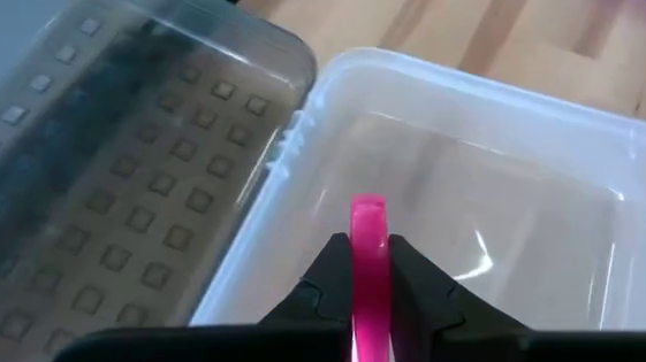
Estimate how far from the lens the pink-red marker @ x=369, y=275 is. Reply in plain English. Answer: Looks like 0.091 meters.
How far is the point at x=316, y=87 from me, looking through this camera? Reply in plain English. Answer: 0.142 meters from the camera.
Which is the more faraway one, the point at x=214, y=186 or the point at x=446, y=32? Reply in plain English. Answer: the point at x=446, y=32
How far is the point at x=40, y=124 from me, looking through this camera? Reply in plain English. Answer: Depth: 0.160 meters.
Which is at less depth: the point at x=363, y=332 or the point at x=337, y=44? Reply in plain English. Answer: I'd say the point at x=363, y=332.
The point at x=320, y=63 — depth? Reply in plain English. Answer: Depth: 0.199 meters.
